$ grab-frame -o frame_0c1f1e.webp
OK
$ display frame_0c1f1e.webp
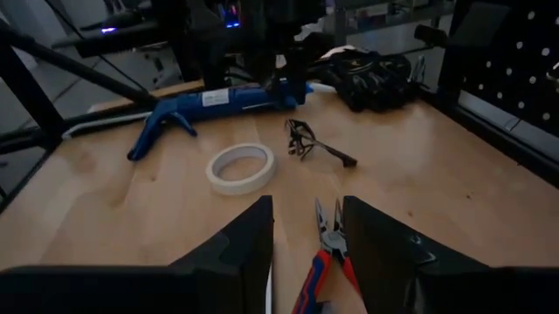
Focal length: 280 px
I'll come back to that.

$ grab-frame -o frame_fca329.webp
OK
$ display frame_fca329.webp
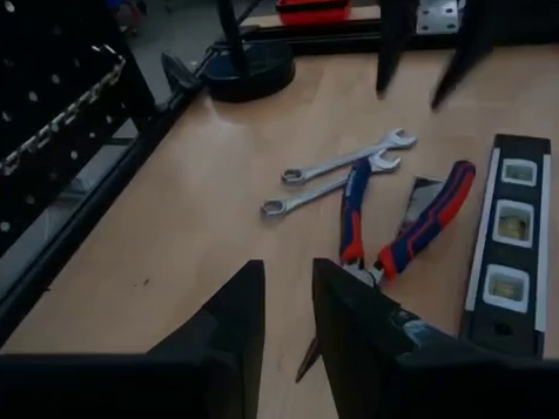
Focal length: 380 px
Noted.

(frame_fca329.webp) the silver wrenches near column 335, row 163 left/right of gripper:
Right.
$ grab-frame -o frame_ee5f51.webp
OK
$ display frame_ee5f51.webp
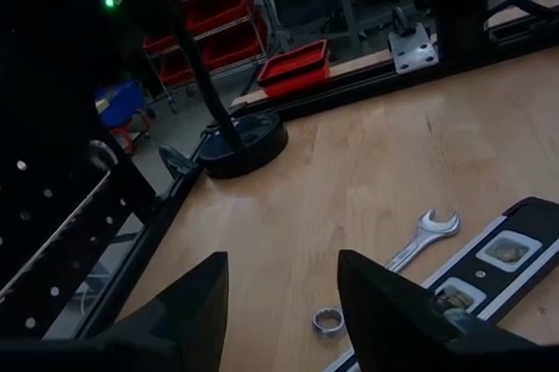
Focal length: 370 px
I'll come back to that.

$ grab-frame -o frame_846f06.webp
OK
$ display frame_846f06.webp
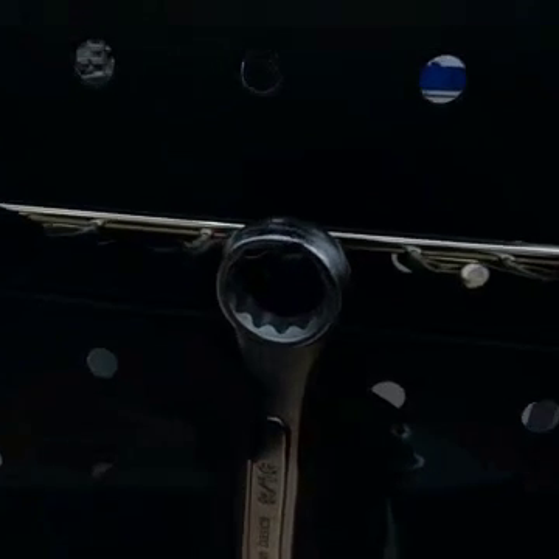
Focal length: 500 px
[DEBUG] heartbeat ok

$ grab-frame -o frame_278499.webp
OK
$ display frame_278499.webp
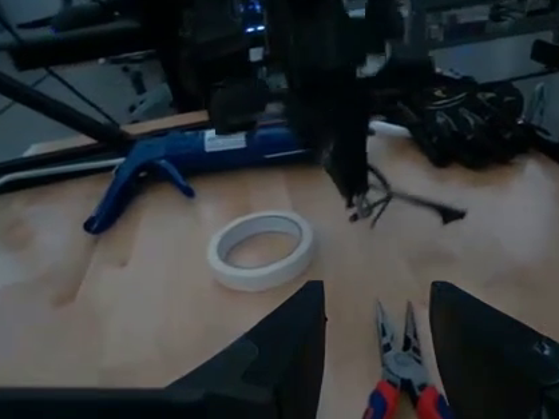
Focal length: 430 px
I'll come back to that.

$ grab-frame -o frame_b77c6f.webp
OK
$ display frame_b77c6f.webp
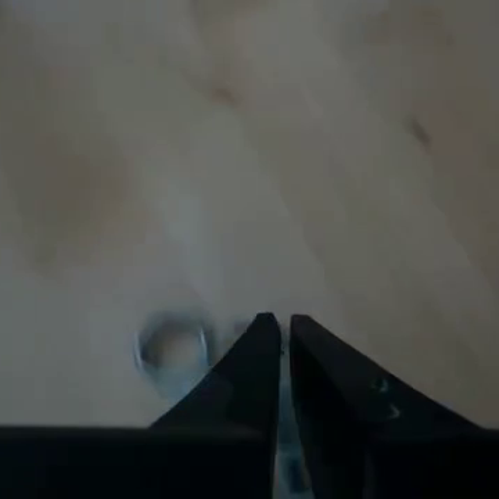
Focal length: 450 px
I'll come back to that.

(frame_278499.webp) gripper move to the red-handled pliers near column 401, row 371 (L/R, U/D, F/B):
0.031 m right / 0.129 m down / 0.128 m forward.
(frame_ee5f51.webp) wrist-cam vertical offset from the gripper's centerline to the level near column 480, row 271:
0.059 m down.
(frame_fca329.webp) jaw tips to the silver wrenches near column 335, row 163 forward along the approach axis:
0.267 m.
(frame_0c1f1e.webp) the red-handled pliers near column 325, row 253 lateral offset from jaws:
0.030 m right.
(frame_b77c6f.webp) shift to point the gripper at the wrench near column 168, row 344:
0.031 m left / 0.017 m down.
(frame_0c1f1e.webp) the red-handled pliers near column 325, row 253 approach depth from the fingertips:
0.118 m.
